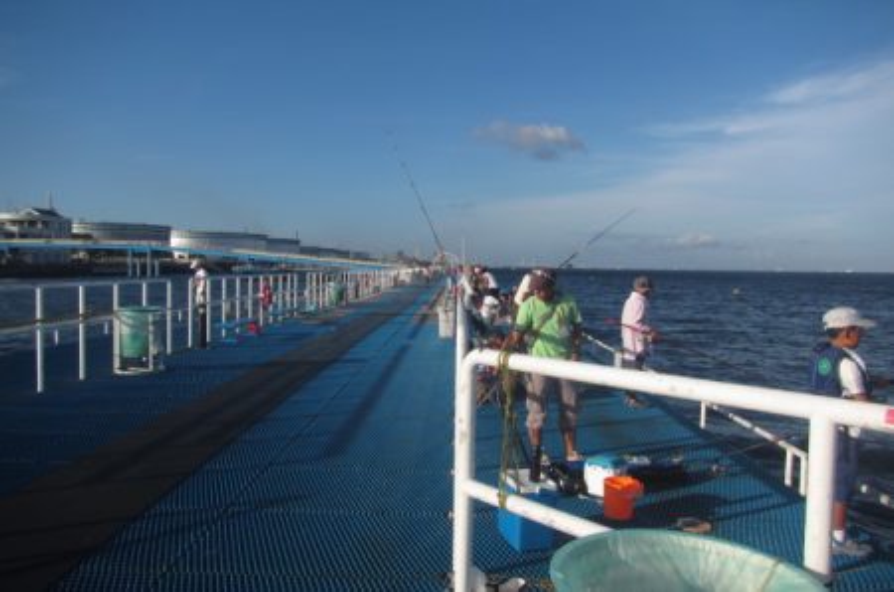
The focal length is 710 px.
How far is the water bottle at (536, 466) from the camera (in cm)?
485.5
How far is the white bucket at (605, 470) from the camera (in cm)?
494.9
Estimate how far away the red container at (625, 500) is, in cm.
451.6
